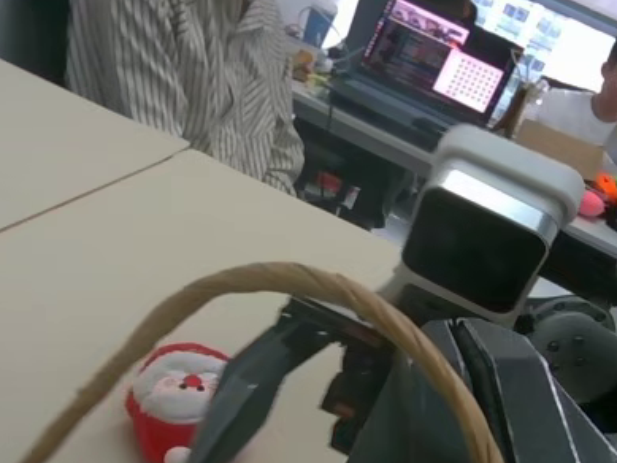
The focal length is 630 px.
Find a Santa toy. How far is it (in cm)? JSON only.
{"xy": [175, 403], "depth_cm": 30.3}
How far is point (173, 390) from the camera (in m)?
0.306
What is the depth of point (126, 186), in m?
0.562
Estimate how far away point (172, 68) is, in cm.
102.7
